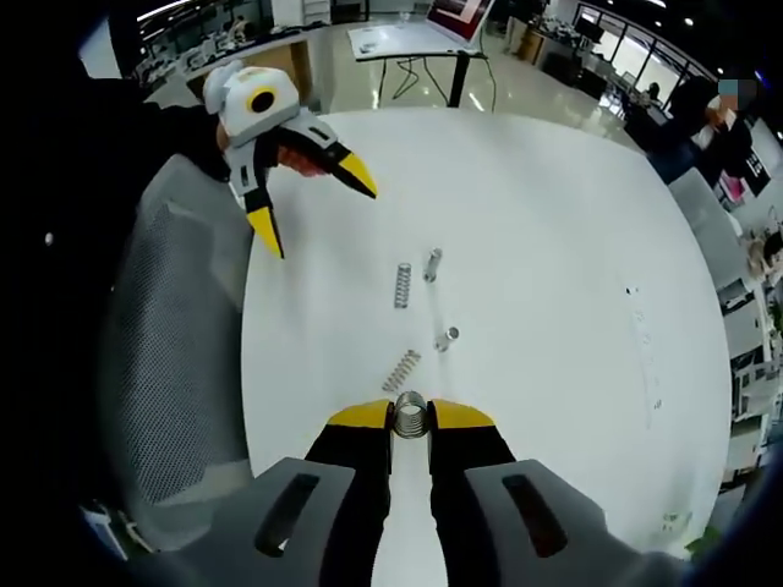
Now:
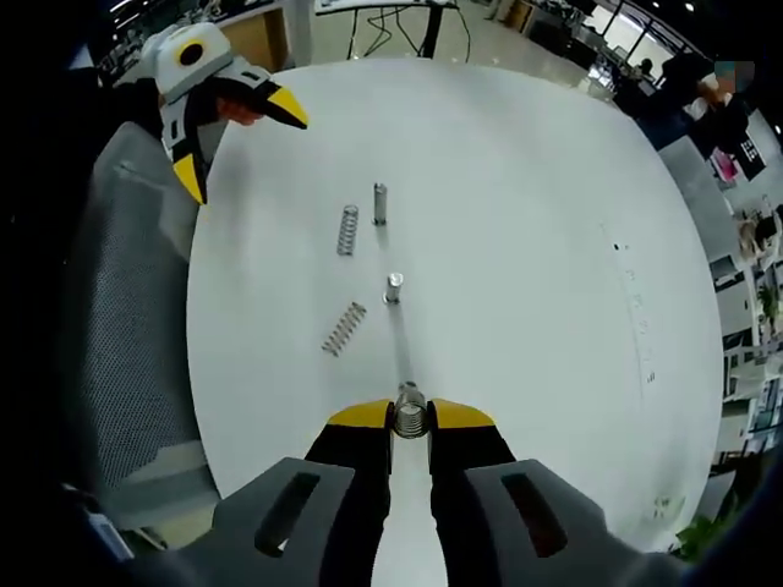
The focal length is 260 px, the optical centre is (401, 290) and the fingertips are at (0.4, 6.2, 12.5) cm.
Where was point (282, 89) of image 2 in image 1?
[351, 154]
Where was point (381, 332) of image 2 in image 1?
[431, 373]
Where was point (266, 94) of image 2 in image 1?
[336, 158]
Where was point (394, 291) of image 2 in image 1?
[448, 342]
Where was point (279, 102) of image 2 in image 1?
[350, 168]
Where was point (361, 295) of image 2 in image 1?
[416, 343]
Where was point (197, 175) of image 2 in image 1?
[274, 228]
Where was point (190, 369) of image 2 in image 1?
[246, 400]
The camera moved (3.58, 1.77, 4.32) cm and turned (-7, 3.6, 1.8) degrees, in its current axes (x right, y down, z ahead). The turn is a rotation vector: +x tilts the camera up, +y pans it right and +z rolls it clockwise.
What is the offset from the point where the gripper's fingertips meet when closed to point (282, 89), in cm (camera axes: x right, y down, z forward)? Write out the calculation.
Same point in image 1: (351, 154)
Lens distortion: too large to triangulate
Estimated depth ≈ 15.6 cm
Right of the camera ≈ -10.4 cm
Down from the camera ≈ -17.4 cm
Offset = (right, down, depth) − fingertips = (-10.4, -17.4, 15.6) − (0.4, 6.2, 12.5) = (-10.8, -23.6, 3.1) cm
Between the fingers? no
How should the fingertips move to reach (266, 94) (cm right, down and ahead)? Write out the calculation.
Same point in image 1: (336, 158)
Lens distortion: too large to triangulate
Estimated depth ≈ 15.1 cm
Right of the camera ≈ -11.6 cm
Down from the camera ≈ -16.7 cm
Offset = (right, down, depth) − fingertips = (-11.6, -16.7, 15.1) − (0.4, 6.2, 12.5) = (-12.0, -22.9, 2.6) cm
Between the fingers? no
